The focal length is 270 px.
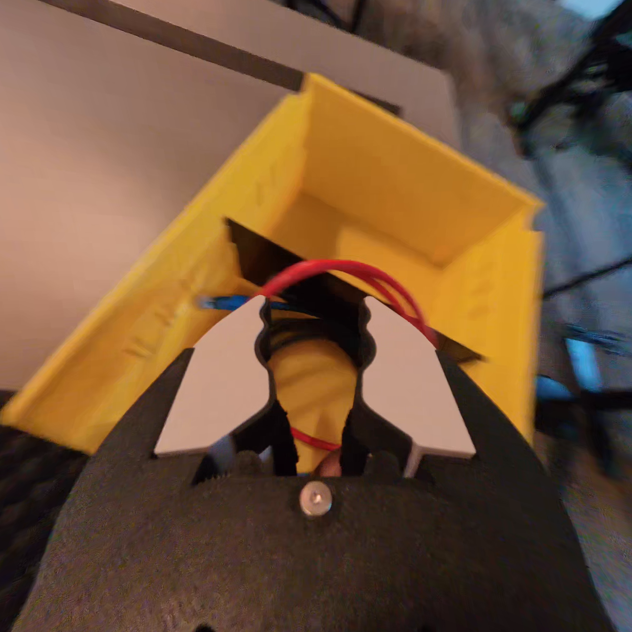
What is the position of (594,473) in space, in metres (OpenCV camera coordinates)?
(1.107, 0.624, 1.053)

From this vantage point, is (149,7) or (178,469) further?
(149,7)

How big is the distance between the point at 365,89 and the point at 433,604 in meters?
0.521

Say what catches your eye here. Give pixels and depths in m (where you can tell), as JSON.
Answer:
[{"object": "black divider", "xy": [260, 253], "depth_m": 0.189}, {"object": "black cord", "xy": [307, 328]}, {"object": "yellow bin", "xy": [376, 154], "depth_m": 0.234}, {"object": "blue cord", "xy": [225, 302]}, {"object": "red ethernet cord", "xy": [328, 264]}]

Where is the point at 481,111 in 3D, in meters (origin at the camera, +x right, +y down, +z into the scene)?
(1.133, -1.402, 1.821)

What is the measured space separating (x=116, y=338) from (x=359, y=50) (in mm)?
556

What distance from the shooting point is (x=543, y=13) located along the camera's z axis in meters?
2.774

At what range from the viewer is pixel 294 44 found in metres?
0.389

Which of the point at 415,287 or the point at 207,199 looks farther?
the point at 415,287

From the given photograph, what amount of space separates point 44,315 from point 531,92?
10.543 feet

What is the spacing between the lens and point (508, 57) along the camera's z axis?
2210 millimetres

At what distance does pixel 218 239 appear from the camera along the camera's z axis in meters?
0.176

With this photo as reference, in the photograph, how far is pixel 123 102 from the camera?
0.281 metres

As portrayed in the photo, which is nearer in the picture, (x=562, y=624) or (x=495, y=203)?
(x=562, y=624)

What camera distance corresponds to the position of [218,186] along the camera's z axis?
0.153 meters

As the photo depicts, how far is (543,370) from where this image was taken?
1.185 meters

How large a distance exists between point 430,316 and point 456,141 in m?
0.309

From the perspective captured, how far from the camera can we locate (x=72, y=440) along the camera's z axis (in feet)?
0.415
